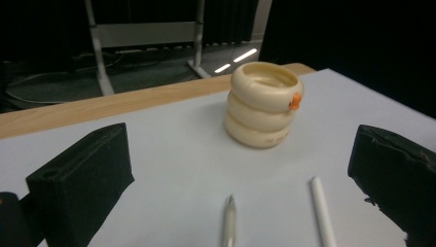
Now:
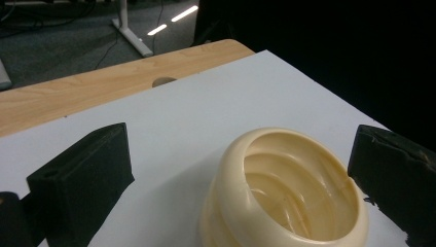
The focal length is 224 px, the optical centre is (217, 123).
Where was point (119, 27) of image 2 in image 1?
[193, 66]
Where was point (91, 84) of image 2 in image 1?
[211, 84]
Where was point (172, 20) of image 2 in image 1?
[234, 60]
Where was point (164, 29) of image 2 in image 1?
[228, 67]
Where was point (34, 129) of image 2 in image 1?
[194, 99]
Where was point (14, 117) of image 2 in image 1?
[177, 97]
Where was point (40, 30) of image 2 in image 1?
[137, 69]
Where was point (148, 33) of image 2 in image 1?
[215, 71]
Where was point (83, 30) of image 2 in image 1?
[166, 69]
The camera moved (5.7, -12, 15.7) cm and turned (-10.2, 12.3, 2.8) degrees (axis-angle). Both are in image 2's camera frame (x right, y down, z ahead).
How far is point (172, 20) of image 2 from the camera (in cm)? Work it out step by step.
In image 1: (234, 60)
Lens distortion: small
Corrected for the turn = (234, 60) rotated by (10.2, -12.3, -2.8) degrees = (181, 14)
Shift in x = 181 - 172 = 9 px, too small to triangulate
Depth ≈ 193.4 cm
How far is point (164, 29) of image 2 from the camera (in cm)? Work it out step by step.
In image 1: (228, 67)
Lens distortion: small
Corrected for the turn = (228, 67) rotated by (10.2, -12.3, -2.8) degrees = (175, 22)
Shift in x = 175 - 164 = 11 px
Pixels from centre = 175 - 217 = -42 px
Depth = (focal length * move right - pixels from centre * move ahead) / shift = (224 * 5.7 - (-42) * 15.7) / 11 = (1276.8 - (-659.4)) / 11 = 1936.2 / 11 = 176.0 cm
